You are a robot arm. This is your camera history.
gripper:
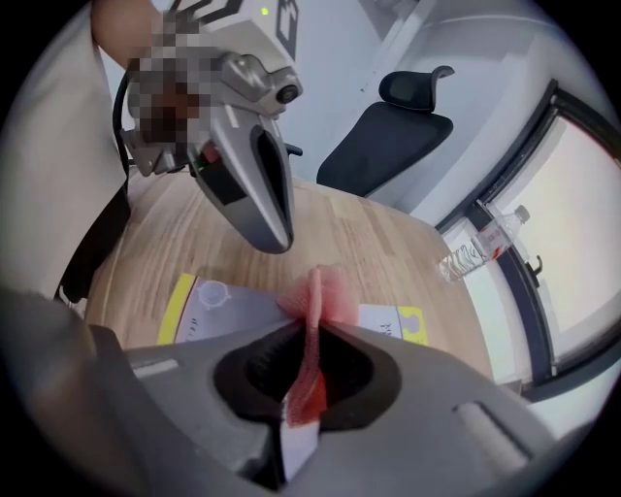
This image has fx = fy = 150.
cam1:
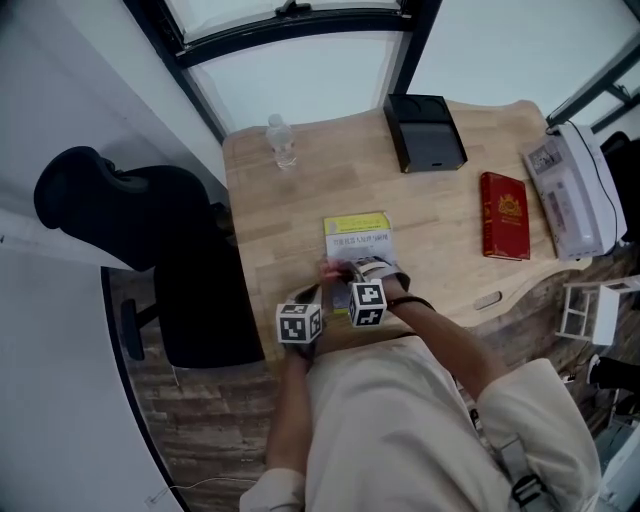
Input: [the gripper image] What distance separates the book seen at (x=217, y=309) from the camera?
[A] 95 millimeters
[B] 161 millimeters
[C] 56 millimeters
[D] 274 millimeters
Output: A
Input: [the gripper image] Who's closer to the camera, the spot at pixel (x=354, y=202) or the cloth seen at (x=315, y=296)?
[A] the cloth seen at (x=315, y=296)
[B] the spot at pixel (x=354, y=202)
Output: A
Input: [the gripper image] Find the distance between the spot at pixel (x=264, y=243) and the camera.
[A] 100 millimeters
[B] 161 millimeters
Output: A
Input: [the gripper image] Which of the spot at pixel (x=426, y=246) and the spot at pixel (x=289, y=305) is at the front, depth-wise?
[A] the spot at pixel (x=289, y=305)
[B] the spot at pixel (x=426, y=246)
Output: A
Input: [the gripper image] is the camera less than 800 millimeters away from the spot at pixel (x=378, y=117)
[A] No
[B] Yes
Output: B
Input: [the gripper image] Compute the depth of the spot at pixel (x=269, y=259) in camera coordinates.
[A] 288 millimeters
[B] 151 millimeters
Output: B
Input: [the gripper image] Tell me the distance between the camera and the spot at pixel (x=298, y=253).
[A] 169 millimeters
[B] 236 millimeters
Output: A
